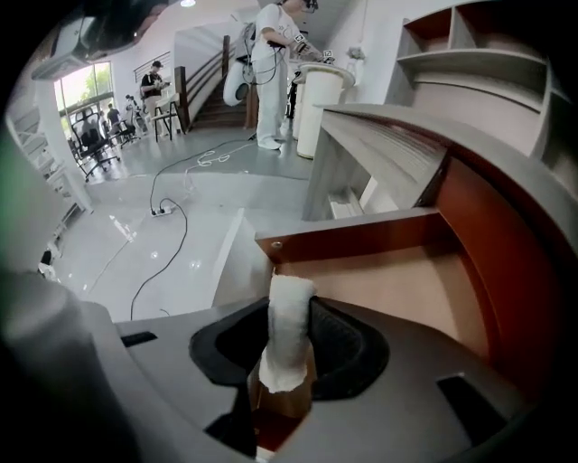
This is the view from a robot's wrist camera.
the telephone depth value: No telephone visible
farther target (the surface at 247,166, the small white cloth-like roll): The surface at 247,166
